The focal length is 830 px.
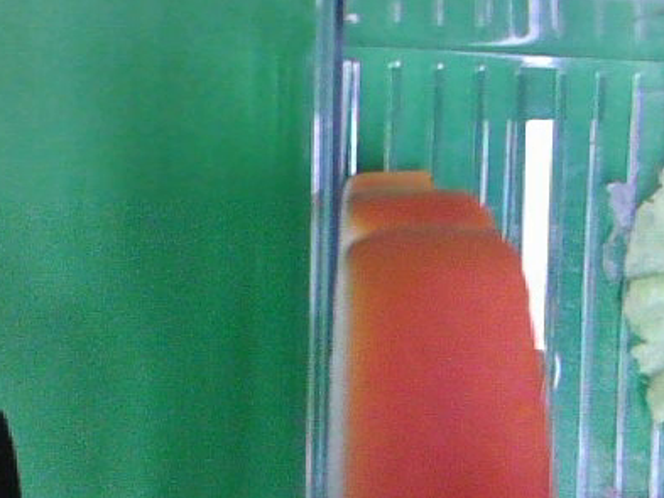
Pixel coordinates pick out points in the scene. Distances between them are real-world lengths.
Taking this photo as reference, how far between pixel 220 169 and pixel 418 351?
0.397 ft

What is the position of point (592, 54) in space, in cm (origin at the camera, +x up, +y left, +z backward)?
(5.0, -6.7, -21.3)

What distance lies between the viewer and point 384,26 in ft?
0.65

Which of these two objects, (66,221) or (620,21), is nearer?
(66,221)

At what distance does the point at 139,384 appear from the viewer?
0.19 metres

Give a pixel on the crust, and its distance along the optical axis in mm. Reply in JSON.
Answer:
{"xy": [443, 436], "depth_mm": 78}

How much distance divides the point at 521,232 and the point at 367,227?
0.404 feet

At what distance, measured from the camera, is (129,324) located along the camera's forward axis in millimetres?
191

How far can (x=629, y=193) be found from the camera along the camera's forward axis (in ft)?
0.72

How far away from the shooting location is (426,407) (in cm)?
7.9

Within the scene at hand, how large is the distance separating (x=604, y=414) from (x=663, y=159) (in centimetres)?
7.0

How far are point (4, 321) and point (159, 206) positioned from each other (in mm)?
41

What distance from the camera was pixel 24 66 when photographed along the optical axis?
182mm

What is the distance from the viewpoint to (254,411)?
0.20 meters

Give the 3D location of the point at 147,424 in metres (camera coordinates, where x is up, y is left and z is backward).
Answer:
(-0.040, 0.042, -0.193)

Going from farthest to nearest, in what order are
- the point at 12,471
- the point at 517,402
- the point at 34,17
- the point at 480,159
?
the point at 480,159 > the point at 34,17 > the point at 12,471 > the point at 517,402

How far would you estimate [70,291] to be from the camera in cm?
18.8

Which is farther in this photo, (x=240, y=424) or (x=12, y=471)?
(x=240, y=424)
